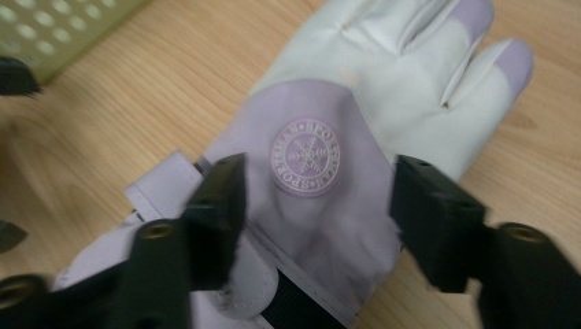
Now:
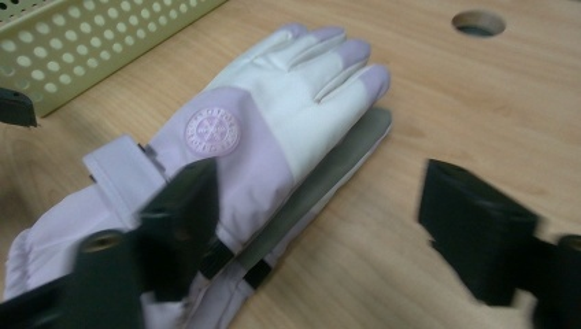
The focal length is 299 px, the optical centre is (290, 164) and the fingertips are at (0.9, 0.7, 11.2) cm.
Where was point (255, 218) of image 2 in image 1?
[377, 283]
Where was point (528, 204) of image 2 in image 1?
out of view
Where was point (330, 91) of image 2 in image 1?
[457, 86]
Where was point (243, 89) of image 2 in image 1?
[340, 86]
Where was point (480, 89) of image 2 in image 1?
out of view
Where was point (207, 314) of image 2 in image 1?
out of view
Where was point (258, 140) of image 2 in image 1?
[365, 164]
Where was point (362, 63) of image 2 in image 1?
[485, 34]
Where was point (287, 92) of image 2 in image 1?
[401, 90]
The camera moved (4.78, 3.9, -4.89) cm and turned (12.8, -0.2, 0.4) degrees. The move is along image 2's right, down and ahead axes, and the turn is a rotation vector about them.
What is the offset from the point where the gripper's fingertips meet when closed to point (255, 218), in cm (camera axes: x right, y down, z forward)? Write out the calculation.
In image 1: (377, 283)
Lens distortion: small
With the camera's turn undone = (377, 283) rotated by (-12.8, 0.2, -0.4) degrees = (390, 369)
Parallax in y = 369 - 218 = 151 px
Pixels from centre = 369 - 164 = 205 px
Depth = (focal length · move down - pixels from centre · move ahead) / parallax = (299 · 3.9 - 205 · (-4.89)) / 151 = (1166.1 - (-1002.45)) / 151 = 2168.55 / 151 = 14.4 cm
Right of the camera = (x - centre x) · depth / focal length = (255 - 290) · 14.4 / 299 = -1.7 cm
Down from the camera = (y - centre y) · depth / focal length = (218 - 164) · 14.4 / 299 = 2.6 cm
Offset = (right, down, depth) - fingertips = (-1.7, 2.6, 14.4) - (0.9, 0.7, 11.2) = (-2.6, 1.9, 3.2) cm
Between the fingers? no
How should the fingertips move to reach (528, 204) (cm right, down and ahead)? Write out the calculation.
In image 1: out of view, so can't triangulate
Depth by eye ≈ 19.3 cm
Right of the camera ≈ 15.6 cm
Down from the camera ≈ 2.7 cm
Offset = (right, down, depth) - fingertips = (15.6, 2.7, 19.3) - (0.9, 0.7, 11.2) = (14.7, 2.0, 8.1) cm
Between the fingers? no
